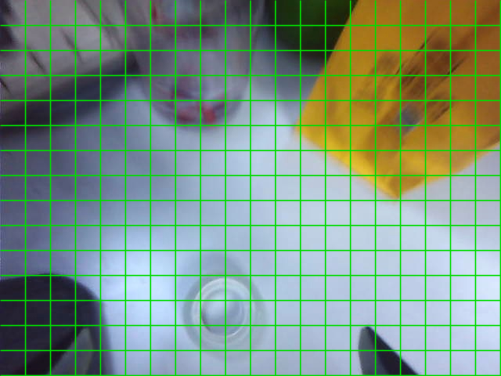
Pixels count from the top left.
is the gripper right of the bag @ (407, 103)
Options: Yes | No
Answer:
No
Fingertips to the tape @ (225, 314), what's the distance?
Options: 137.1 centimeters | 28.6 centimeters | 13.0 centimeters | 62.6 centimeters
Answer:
13.0 centimeters
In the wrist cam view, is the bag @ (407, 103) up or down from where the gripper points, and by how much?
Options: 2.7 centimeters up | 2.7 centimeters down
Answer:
2.7 centimeters up
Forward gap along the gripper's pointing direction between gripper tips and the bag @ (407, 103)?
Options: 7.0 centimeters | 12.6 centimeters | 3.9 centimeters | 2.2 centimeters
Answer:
12.6 centimeters
